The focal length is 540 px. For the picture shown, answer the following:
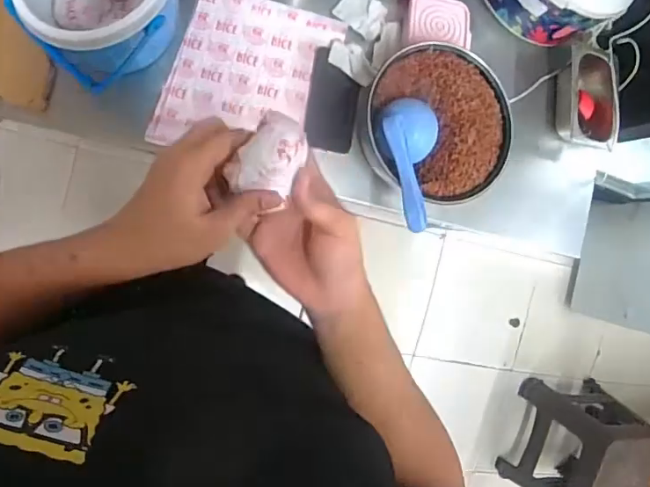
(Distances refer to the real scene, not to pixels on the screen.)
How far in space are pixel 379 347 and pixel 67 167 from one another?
1340mm

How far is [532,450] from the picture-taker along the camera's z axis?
1638mm

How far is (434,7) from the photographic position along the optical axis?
2.635 feet

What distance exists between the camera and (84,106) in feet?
2.68

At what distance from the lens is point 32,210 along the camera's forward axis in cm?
148.9

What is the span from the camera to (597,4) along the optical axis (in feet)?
2.38

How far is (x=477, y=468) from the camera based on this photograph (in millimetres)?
1841

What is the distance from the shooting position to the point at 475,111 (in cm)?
77.1

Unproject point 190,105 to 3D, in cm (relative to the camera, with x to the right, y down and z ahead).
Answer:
(-20.8, -21.5, 80.7)

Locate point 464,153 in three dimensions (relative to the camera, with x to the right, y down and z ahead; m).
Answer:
(0.209, -0.126, 0.773)

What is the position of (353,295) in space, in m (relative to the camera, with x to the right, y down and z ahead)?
(0.025, 0.045, 0.475)

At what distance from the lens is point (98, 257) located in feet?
1.28

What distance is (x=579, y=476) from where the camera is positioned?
140.3 centimetres
